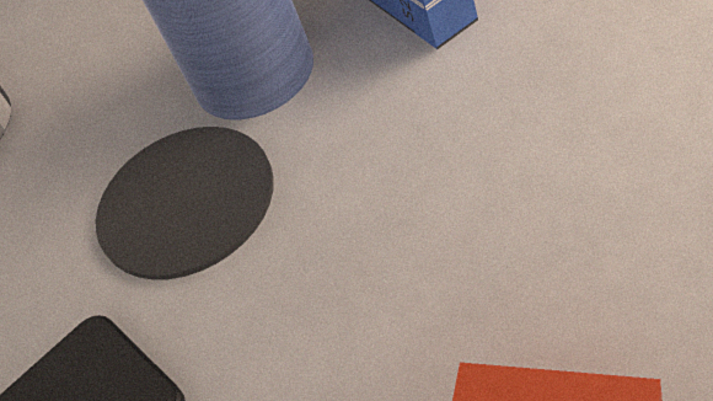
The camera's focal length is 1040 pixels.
- Range to pixel (134,9)? Tell me briefly.
- The distance between the lens and pixel (134,9) is 0.647 m.
- Please tell me whether pixel (579,338) or pixel (108,294) is farther from the camera. Answer in a sentence.
- From the camera's viewpoint, the farther of pixel (579,338) and pixel (108,294) is pixel (108,294).
- Between pixel (284,49) and pixel (92,17), how much farther out is the latter? Answer in a sentence.
- From the viewpoint, pixel (92,17) is farther than pixel (284,49) by approximately 0.114 m.
- Tell me the distance between the camera and pixel (235,215). Tell me briefly.
- The distance between the lens and pixel (235,215) is 0.511 m.
